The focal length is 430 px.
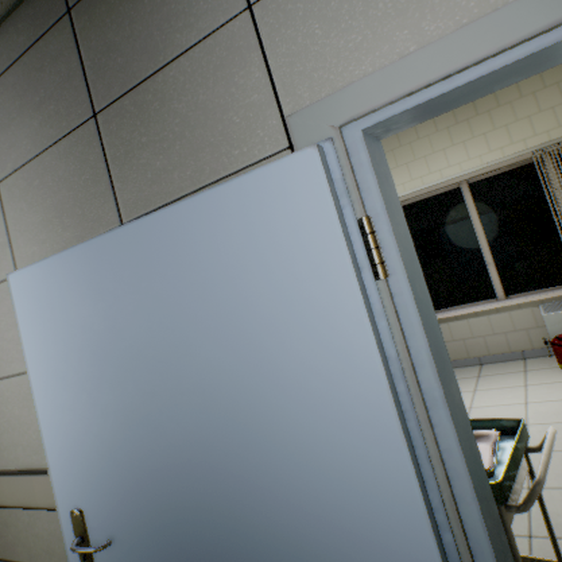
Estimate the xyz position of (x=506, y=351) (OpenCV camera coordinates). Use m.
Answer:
(2.84, 0.85, 5.73)

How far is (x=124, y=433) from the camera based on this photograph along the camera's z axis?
1580 mm

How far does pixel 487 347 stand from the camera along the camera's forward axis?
5.83 m

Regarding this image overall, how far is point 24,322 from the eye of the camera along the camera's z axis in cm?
175

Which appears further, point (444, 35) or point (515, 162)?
point (515, 162)

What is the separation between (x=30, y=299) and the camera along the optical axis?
1723 millimetres

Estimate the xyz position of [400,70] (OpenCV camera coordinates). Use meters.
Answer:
(0.32, -0.56, 1.12)

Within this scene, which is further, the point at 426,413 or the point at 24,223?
the point at 24,223

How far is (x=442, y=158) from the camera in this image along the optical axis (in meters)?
5.73

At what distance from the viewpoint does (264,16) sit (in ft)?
4.29

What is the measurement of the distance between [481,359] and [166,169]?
17.8 ft

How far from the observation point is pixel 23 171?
6.58 feet

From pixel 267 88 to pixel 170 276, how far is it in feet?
2.28

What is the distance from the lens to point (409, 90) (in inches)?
44.0

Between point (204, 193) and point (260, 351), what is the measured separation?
0.52 metres

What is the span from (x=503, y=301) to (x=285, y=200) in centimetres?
529

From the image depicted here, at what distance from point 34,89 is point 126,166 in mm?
723

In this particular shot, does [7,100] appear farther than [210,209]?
Yes

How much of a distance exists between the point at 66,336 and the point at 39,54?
4.27 ft

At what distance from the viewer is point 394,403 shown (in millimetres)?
1178

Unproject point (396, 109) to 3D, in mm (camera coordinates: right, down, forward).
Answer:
(315, -474, 1161)

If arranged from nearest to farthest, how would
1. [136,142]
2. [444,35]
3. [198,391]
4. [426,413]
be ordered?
[444,35] < [426,413] < [198,391] < [136,142]

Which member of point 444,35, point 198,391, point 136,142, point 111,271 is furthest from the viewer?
point 136,142
